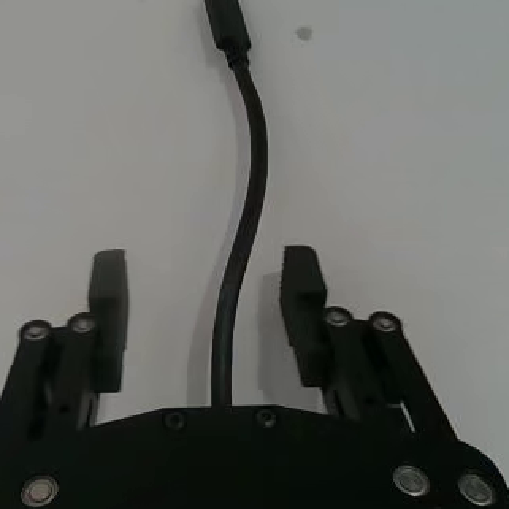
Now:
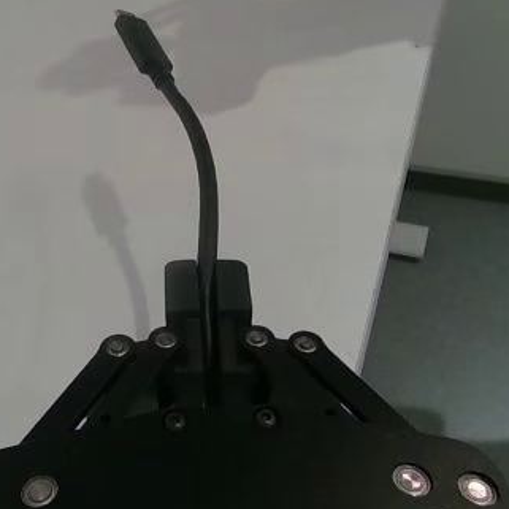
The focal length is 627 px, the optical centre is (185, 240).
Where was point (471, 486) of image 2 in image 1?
on the gripper
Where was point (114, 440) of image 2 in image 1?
on the gripper
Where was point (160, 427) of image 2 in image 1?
on the gripper
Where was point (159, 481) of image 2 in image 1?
on the gripper
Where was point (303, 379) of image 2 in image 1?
on the gripper
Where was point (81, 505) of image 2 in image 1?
on the gripper
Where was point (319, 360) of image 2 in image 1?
on the gripper
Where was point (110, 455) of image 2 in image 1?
on the gripper
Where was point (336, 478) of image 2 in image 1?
on the gripper
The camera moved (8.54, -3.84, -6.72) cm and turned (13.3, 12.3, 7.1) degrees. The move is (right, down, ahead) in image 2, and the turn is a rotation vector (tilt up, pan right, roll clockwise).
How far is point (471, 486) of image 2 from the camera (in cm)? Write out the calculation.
Match in image 1: it moves with the camera, so can't triangulate
Depth by eye: about 10.1 cm
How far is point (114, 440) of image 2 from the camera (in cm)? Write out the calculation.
Match in image 1: it moves with the camera, so can't triangulate
Depth by eye: about 10.9 cm
